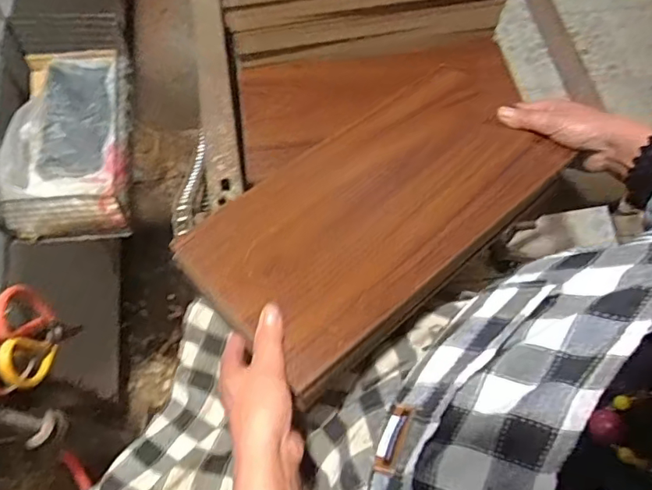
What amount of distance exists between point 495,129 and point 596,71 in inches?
63.36

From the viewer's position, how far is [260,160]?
67.4 centimetres

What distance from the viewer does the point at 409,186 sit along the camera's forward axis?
534mm

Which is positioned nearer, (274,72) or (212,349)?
(212,349)

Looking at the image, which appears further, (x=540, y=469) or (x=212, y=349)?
(x=212, y=349)

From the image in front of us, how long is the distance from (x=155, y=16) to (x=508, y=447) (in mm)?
1825

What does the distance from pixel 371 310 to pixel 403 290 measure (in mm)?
34

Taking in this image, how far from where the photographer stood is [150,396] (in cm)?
124.3

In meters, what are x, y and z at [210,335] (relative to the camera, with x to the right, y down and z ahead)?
(-0.123, 0.096, 0.550)

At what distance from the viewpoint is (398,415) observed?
1.096 ft

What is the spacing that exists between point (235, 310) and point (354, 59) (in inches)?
19.62

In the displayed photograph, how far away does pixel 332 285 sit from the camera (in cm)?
46.1

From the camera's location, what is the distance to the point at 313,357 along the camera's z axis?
0.42 m

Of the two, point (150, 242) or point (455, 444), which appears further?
point (150, 242)

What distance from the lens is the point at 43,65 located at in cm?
67.4

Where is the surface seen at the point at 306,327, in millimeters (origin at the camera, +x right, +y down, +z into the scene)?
(-16, 70, 435)

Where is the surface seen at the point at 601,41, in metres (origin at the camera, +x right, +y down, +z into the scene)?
(1.025, -0.755, 1.914)

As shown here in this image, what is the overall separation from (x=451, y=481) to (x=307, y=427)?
29.7 centimetres

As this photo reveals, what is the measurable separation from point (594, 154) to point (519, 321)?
31.6 cm

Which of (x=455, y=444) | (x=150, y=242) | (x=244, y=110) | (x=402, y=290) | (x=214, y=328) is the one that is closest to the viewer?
(x=455, y=444)

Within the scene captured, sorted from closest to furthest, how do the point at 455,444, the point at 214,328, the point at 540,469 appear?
the point at 540,469
the point at 455,444
the point at 214,328

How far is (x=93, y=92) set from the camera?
645mm

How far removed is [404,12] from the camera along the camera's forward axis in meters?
0.74
